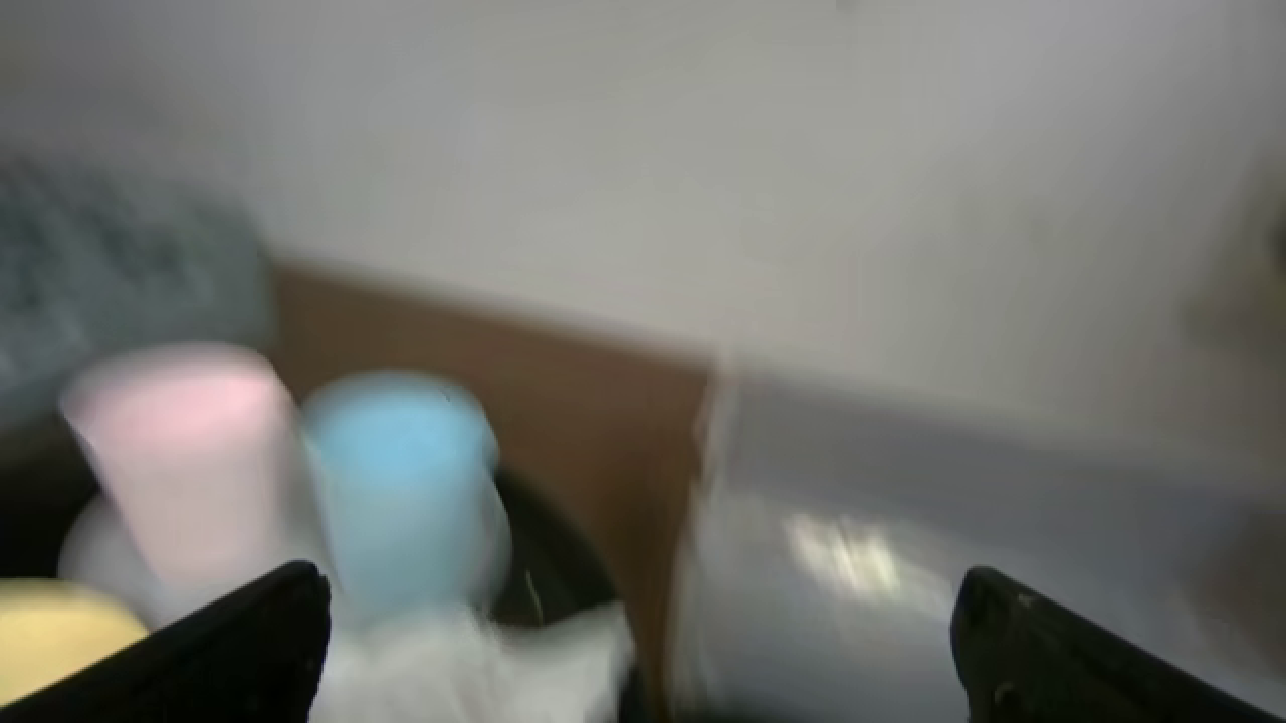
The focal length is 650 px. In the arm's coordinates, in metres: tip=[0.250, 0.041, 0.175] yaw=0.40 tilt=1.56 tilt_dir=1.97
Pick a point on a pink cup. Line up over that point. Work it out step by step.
Pink cup: at (175, 410)
Where the gripper would land: below the image
Gap right in the image ≈ -0.203 m
Gap up in the image ≈ 0.190 m
Image right, in the arm's axes = (cos(yaw), sin(yaw)) = (cos(0.40), sin(0.40)) = (0.921, 0.389)
Image up, in the arm's axes = (-sin(yaw), cos(yaw)) = (-0.389, 0.921)
Move = gap right × image right + gap up × image up = -0.203 × (0.921, 0.389) + 0.190 × (-0.389, 0.921) = (-0.261, 0.096) m
Target = tip + move = (0.250, 0.041) + (-0.261, 0.096) = (-0.011, 0.137) m
Length of the move = √((-0.261)² + 0.096²) = 0.278 m
Lined up to begin with (within 0.02 m)? 0.278 ≥ 0.02, so no
